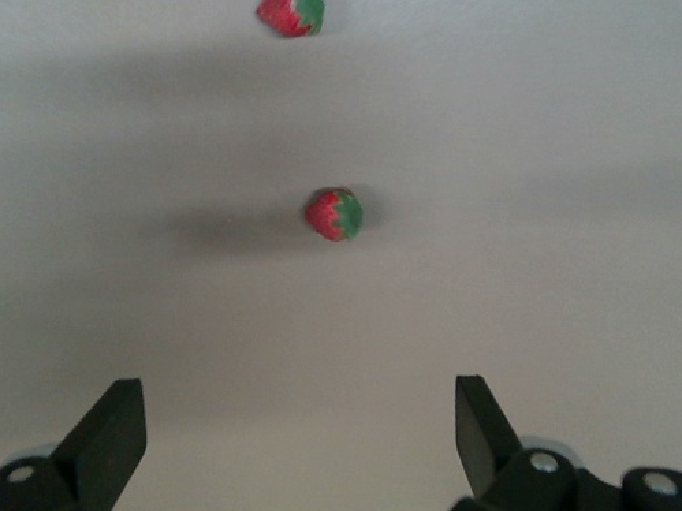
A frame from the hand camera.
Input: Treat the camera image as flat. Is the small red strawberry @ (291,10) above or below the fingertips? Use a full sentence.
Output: In the camera image, the small red strawberry @ (291,10) is above the fingertips.
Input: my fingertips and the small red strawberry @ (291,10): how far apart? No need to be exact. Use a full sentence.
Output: The gap from the gripper tips to the small red strawberry @ (291,10) is around 19 centimeters.
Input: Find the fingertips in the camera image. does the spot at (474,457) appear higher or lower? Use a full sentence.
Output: The spot at (474,457) is lower in the camera image.
